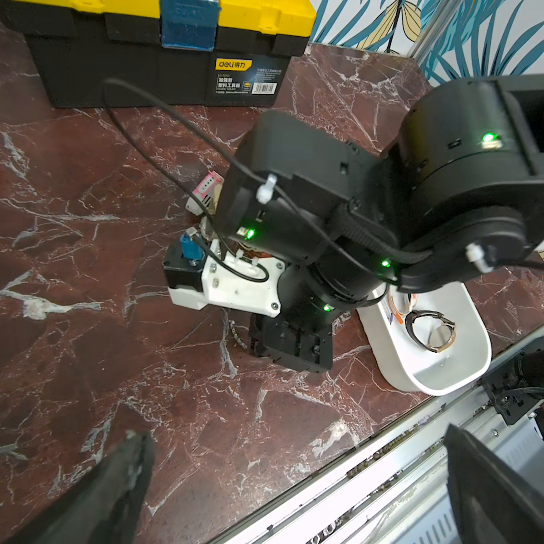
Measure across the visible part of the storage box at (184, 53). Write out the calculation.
True size ~ 33.3 cm
Opposite edges: (31, 53), (303, 53)
Size in the image = 303 - 31 = 272 px
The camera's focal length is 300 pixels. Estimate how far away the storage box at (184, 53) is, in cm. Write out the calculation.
Distance = focal length * true size / size in the image = 300 * 33.3 / 272 = 36.7 cm
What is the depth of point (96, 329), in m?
0.315
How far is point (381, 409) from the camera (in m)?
0.396
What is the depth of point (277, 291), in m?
0.248
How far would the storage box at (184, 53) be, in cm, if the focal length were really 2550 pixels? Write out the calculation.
Distance = focal length * true size / size in the image = 2550 * 33.3 / 272 = 312.2 cm
